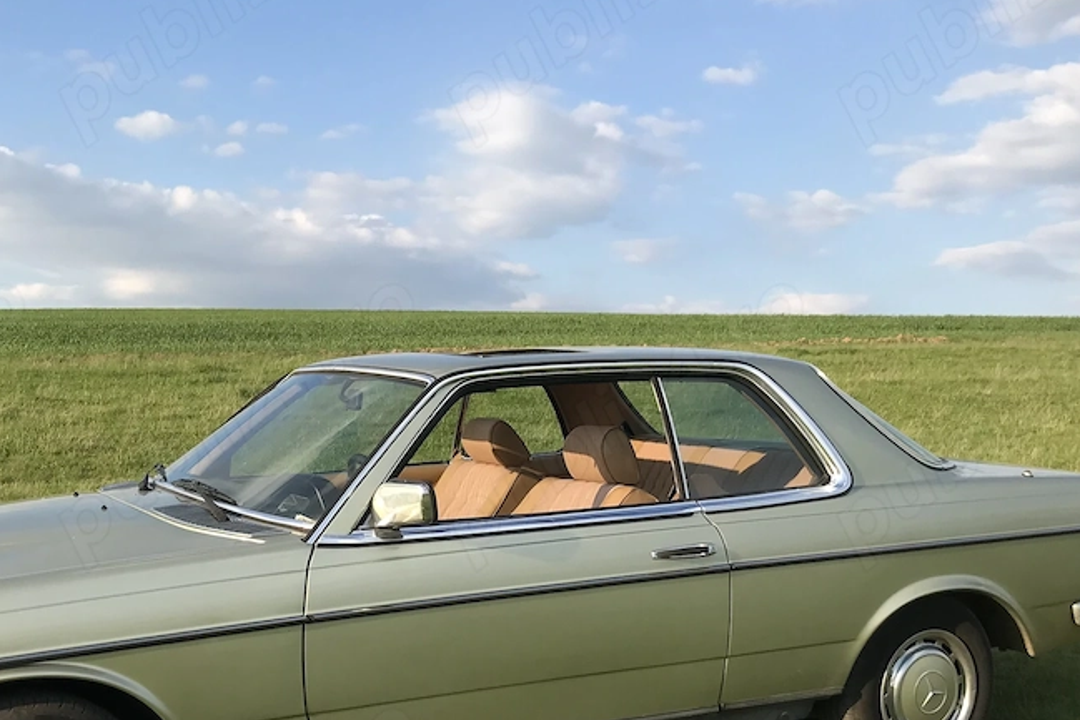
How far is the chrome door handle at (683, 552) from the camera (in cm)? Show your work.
Edge pixels: (652, 557), (715, 549)
Real size ~ 17.3 cm
Size in pixels = sqrt((715 - 652)**2 + (557 - 549)**2) = 64 px
Focal length ~ 1350 px
Distance from the camera = focal length * real size / size in pixels = 1350 * 17.3 / 64 = 364.9 cm
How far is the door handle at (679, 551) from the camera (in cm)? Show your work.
Edge pixels: (652, 556), (715, 549)
Real size ~ 17.3 cm
Size in pixels = sqrt((715 - 652)**2 + (556 - 549)**2) = 63 px
Distance from the camera = focal length * real size / size in pixels = 1350 * 17.3 / 63 = 370.7 cm
